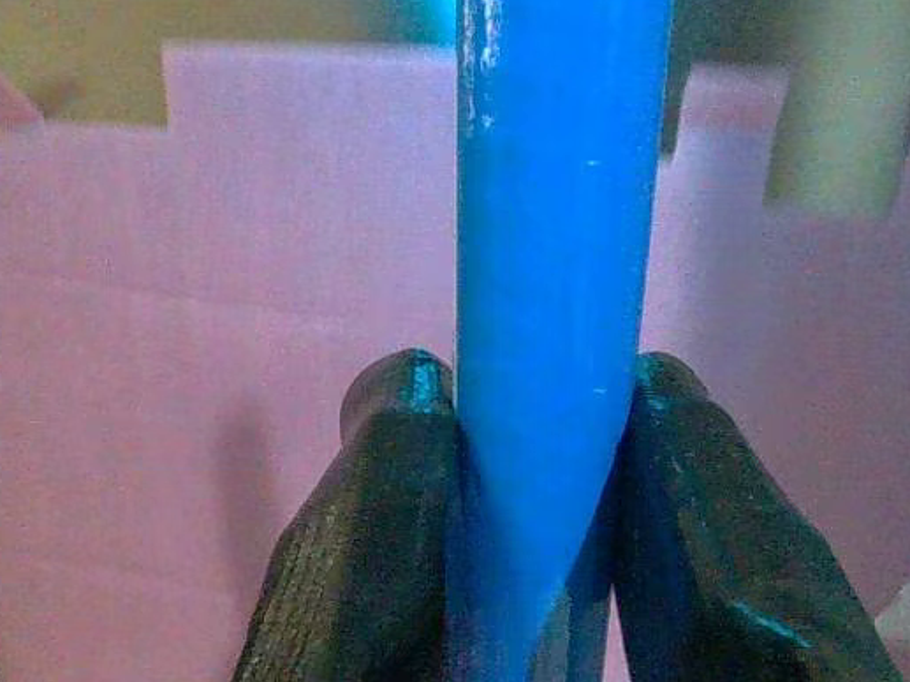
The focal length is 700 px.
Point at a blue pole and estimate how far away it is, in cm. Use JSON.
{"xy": [560, 18], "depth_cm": 6.5}
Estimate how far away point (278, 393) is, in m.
0.343
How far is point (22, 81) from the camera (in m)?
0.342
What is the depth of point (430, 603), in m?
0.059
